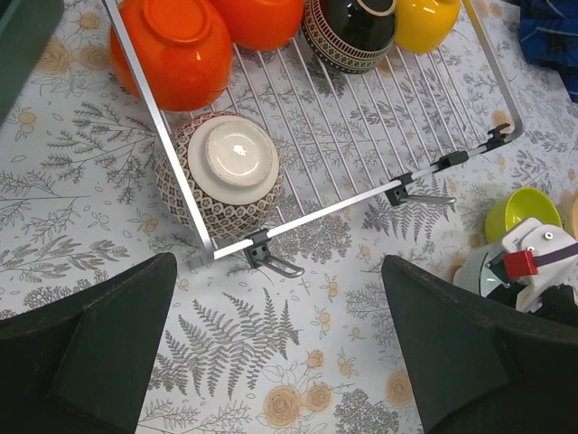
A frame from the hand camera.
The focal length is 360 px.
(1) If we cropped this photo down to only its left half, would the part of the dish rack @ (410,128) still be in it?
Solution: no
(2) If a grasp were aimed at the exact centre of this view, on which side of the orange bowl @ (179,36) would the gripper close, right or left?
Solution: right
